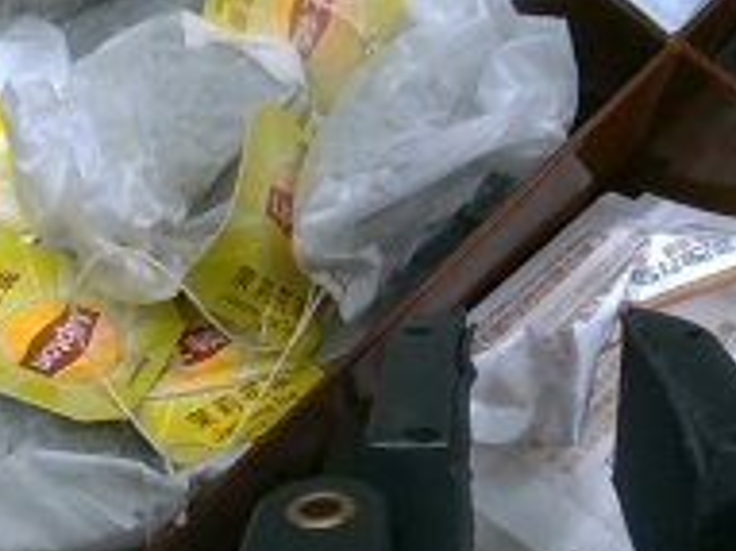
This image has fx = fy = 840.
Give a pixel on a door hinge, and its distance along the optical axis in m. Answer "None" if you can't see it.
None
